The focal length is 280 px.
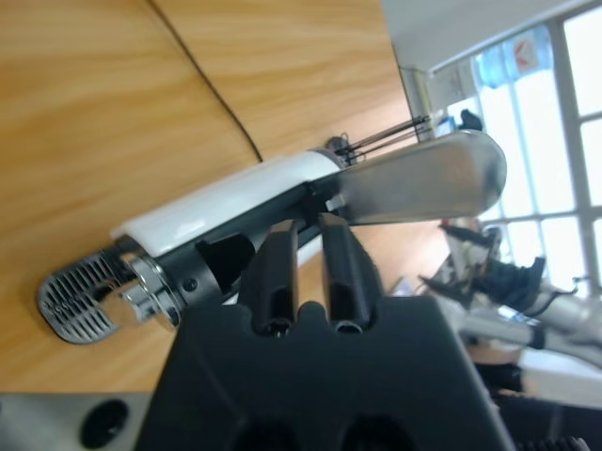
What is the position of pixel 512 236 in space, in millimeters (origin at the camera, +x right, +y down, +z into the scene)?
(1544, -56, 2092)

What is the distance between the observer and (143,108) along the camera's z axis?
0.36 m

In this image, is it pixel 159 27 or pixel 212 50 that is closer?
pixel 159 27

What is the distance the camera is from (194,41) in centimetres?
40.7

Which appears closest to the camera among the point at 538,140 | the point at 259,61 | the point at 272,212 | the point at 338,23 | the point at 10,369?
the point at 272,212

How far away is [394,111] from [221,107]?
53.9 cm

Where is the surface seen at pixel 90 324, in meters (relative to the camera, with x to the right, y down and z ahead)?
(-0.227, 0.085, 0.292)

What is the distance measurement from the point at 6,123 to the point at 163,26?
0.23 metres

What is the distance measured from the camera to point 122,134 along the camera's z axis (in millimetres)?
342

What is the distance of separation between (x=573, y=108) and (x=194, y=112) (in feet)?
6.93

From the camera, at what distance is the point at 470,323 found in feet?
1.89

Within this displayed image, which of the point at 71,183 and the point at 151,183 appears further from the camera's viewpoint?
the point at 151,183

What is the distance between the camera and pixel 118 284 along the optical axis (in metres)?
0.31

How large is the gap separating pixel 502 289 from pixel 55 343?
550 millimetres

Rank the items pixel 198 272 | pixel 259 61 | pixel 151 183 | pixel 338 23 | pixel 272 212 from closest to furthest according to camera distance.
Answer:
pixel 198 272 < pixel 272 212 < pixel 151 183 < pixel 259 61 < pixel 338 23

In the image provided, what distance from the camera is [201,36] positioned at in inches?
16.31

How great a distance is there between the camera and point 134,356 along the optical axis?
338 mm

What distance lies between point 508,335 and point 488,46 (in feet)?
5.86

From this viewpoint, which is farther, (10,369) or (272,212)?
(10,369)

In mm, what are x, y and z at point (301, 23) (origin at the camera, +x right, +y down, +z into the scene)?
(-11, -440, 556)

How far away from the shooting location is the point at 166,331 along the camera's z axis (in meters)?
0.36

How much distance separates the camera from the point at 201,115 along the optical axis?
0.41m

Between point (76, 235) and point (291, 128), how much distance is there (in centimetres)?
37.6
